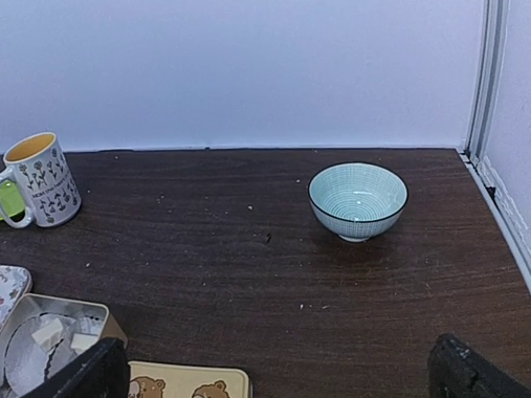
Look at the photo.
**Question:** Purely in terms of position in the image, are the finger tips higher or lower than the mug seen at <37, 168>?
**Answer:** lower

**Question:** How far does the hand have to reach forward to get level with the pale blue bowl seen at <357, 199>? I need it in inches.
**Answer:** 12.3 inches

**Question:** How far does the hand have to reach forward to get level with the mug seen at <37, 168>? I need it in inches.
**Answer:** 12.2 inches

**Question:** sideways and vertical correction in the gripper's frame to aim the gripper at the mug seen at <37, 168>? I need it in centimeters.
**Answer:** 31.6 centimeters left; 7.1 centimeters down

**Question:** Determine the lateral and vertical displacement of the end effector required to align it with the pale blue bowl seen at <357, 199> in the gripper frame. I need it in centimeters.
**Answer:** 10.2 centimeters right; 11.3 centimeters down

